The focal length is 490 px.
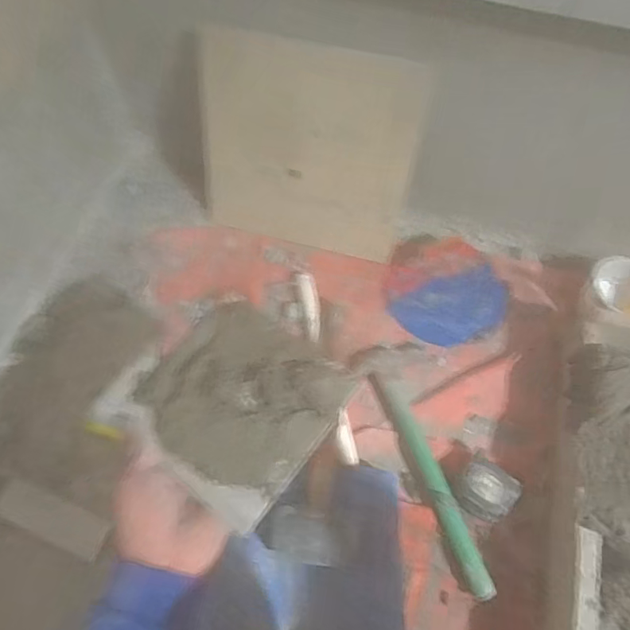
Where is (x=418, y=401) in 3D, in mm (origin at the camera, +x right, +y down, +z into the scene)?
(142, 118, 670)

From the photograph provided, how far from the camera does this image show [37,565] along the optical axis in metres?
0.63

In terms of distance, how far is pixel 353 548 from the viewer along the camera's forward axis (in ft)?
1.94

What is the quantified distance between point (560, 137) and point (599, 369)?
19.19 inches

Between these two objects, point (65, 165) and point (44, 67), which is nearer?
point (44, 67)

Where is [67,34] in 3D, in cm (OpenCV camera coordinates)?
(-32.7, -36.9, 64.4)

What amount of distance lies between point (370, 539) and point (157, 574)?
333 millimetres

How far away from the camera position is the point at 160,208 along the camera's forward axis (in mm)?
823

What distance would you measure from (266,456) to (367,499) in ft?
0.94

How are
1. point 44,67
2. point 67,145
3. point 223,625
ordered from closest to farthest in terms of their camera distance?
1. point 223,625
2. point 44,67
3. point 67,145

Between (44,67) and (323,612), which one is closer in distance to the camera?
(323,612)

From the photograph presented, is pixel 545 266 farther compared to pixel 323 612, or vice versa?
pixel 545 266

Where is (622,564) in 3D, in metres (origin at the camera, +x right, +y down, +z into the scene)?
(0.341, 0.277, 0.542)

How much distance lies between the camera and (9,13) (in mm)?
554

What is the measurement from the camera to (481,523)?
23.86 inches

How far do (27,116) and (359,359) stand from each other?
0.53 m

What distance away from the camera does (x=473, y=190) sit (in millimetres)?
747

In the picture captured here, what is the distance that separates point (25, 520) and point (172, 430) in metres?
0.42

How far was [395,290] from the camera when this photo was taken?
73.8 cm

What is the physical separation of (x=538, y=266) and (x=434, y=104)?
0.988ft

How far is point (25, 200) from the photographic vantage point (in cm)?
65.1

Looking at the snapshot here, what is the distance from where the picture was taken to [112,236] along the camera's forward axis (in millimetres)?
770

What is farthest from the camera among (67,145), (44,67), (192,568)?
(67,145)
